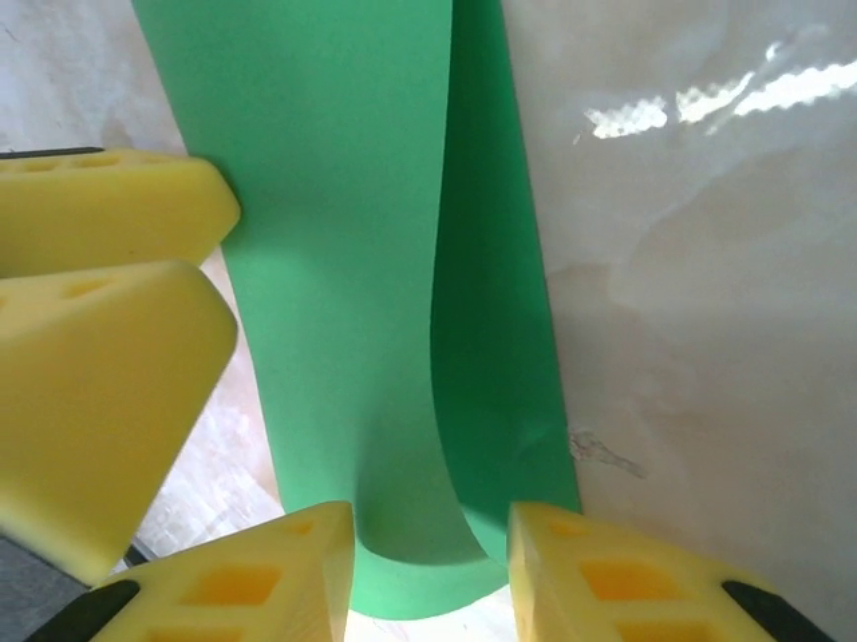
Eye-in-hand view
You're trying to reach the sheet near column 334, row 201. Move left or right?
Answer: Left for the sheet near column 334, row 201.
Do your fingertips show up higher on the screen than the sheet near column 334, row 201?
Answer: No.
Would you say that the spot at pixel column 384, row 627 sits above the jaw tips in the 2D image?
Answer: No.
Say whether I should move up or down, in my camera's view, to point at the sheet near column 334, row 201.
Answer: It has to go up to point at the sheet near column 334, row 201.
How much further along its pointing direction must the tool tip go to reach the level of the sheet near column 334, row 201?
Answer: Close to 0.028 m.
